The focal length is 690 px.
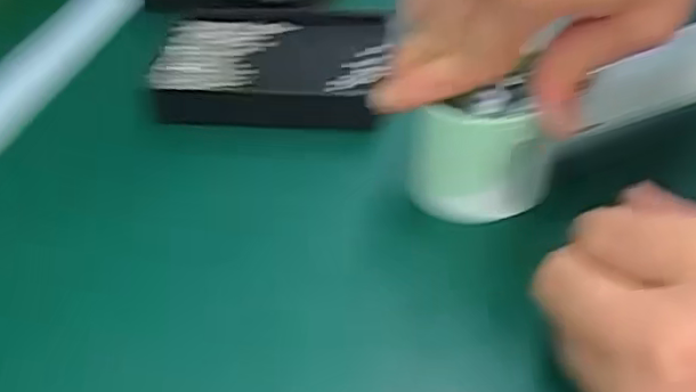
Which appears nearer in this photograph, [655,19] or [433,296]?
[655,19]

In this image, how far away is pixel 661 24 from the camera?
250 millimetres

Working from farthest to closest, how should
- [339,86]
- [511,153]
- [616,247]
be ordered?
[339,86], [511,153], [616,247]

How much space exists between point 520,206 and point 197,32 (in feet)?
0.761

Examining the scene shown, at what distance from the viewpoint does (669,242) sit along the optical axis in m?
0.220

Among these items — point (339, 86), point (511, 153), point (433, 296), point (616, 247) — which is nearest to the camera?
point (616, 247)

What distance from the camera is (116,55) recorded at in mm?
440

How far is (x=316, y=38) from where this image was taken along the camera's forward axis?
1.398ft

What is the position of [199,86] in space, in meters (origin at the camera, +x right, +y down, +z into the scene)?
(-0.086, -0.064, 0.398)

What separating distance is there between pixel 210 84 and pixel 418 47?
0.142 metres

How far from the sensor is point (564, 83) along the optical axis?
27.5cm

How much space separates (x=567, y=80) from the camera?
273mm

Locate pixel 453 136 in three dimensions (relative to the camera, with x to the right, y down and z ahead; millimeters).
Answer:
(44, -25, 294)

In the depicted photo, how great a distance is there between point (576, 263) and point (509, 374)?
0.305 m

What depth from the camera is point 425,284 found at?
50.8cm

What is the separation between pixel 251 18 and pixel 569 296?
284 mm

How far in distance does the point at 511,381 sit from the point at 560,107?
0.301 meters

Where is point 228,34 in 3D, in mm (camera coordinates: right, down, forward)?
(-75, -101, 435)

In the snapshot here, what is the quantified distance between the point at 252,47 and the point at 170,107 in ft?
0.229

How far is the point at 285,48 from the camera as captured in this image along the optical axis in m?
0.426

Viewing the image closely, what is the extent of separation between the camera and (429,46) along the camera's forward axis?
0.300m

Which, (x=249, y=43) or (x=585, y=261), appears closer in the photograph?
(x=585, y=261)

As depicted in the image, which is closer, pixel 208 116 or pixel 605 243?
pixel 605 243
